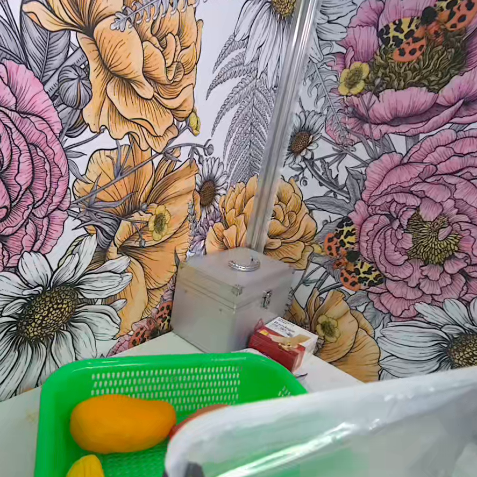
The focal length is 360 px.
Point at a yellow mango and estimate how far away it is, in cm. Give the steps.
Pixel: (116, 424)
Edges: (70, 424), (175, 424)
Span in the image = 175 − 70 = 105 px
Real span ≈ 14.4 cm
Distance from the camera = focal length × real span / span in the image = 360 × 14.4 / 105 = 49.4 cm
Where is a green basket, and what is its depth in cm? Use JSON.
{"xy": [194, 381], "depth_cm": 58.1}
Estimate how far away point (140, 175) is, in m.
0.63
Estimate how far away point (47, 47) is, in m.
0.45
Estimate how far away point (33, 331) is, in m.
0.57
